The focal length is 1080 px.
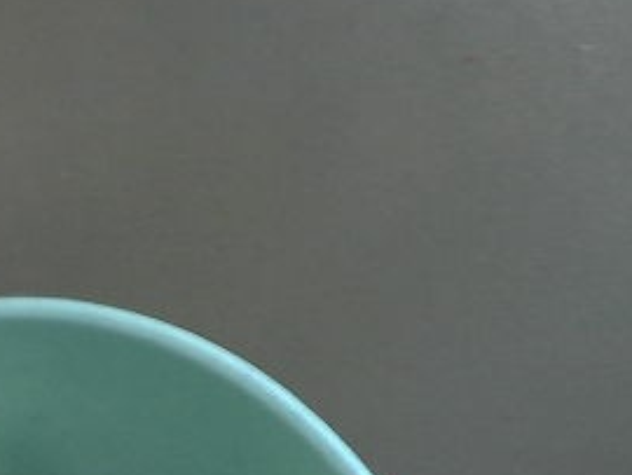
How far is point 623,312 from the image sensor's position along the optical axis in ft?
0.735

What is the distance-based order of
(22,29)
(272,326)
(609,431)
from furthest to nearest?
(22,29) > (272,326) > (609,431)

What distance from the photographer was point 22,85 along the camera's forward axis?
271mm

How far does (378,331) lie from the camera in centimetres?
23.5

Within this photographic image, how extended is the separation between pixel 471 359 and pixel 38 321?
0.090 meters

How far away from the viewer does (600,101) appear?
0.776 ft

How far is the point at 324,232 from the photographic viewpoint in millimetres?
244

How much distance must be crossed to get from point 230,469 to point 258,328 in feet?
0.134

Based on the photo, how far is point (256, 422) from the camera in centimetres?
21.0

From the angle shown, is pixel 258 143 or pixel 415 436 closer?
pixel 415 436

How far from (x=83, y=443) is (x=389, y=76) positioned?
0.350 feet

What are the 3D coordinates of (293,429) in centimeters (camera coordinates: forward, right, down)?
(21.3, -0.4, 3.7)

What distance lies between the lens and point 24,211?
0.859ft

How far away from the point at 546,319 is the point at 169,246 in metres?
0.087

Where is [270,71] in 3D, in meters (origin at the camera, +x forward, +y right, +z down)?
(0.257, -0.011, -0.040)

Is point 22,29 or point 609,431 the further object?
point 22,29

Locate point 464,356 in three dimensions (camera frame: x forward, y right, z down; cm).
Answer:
(22.9, 3.1, 2.5)

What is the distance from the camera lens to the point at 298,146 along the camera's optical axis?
0.250 metres

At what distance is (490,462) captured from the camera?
8.76 inches

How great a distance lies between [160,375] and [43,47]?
0.362 feet

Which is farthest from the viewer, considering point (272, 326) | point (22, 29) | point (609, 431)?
point (22, 29)

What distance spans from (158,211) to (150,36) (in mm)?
45
